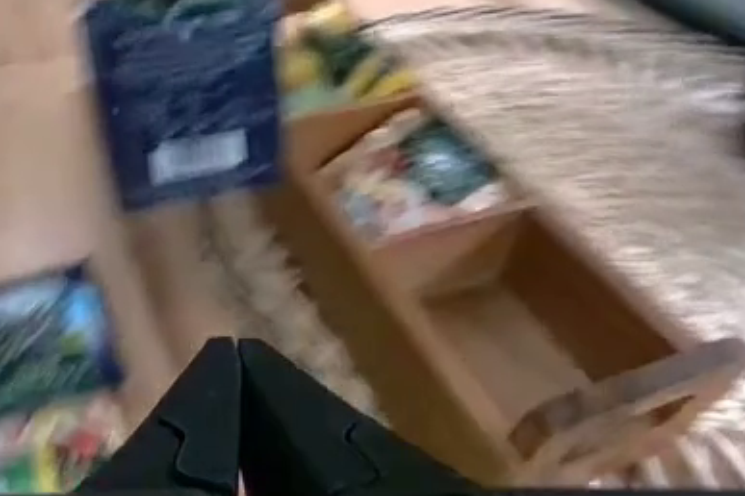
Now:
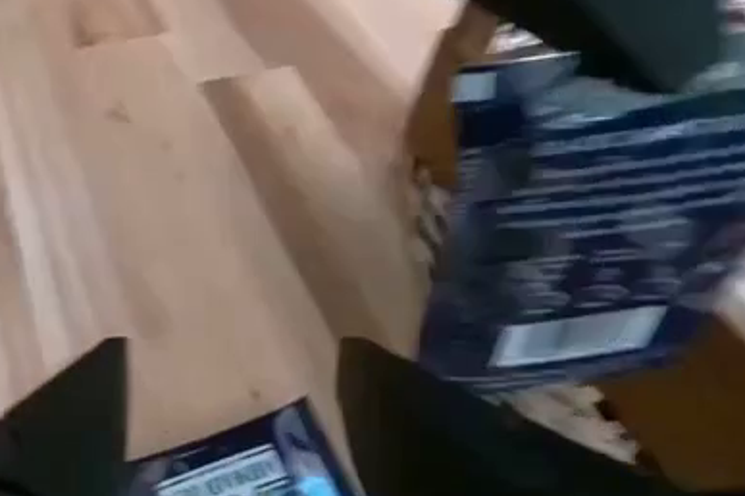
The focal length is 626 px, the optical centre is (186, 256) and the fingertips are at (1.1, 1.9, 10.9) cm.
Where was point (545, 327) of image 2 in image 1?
[178, 151]
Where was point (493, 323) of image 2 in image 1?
[143, 154]
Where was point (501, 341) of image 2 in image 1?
[153, 165]
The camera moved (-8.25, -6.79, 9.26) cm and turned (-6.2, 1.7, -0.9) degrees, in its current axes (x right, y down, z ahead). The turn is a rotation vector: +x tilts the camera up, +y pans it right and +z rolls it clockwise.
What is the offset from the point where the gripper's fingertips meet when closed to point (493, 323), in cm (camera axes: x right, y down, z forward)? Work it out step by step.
Match in image 1: (143, 154)
Lens distortion: small
Without the rotation = (143, 154) rotated by (6.2, -1.7, 0.9) degrees = (125, 82)
Parallax in x = 125 - 493 = -368 px
Pixels from centre = 125 - 186 = -61 px
Depth = (focal length · move right - pixels from centre · move ahead) / parallax = (626 · (-8.25) - (-61) · 9.26) / (-368) = (-5164.5 - (-564.86)) / (-368) = -4599.64 / (-368) = 12.5 cm
Right of the camera = (x - centre x) · depth / focal length = (493 - 186) · 12.5 / 626 = 6.1 cm
Down from the camera = (y - centre y) · depth / focal length = (323 - 256) · 12.5 / 626 = 1.3 cm
Offset = (right, down, depth) - fingertips = (6.1, 1.3, 12.5) - (1.1, 1.9, 10.9) = (5.0, -0.6, 1.6) cm
Would closing now pinch that exact spot? no
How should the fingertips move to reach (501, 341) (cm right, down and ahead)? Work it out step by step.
Match in image 1: (153, 165)
Lens distortion: small
Without the rotation = (153, 165) rotated by (6.2, -1.7, 0.9) degrees = (135, 94)
Parallax in x = 135 - 501 = -366 px
Pixels from centre = 135 - 186 = -51 px
Depth = (focal length · move right - pixels from centre · move ahead) / parallax = (626 · (-8.25) - (-51) · 9.26) / (-366) = (-5164.5 - (-472.26)) / (-366) = -4692.24 / (-366) = 12.8 cm
Right of the camera = (x - centre x) · depth / focal length = (501 - 186) · 12.8 / 626 = 6.4 cm
Down from the camera = (y - centre y) · depth / focal length = (341 - 256) · 12.8 / 626 = 1.7 cm
Offset = (right, down, depth) - fingertips = (6.4, 1.7, 12.8) - (1.1, 1.9, 10.9) = (5.3, -0.2, 1.9) cm
Would closing now pinch that exact spot? no
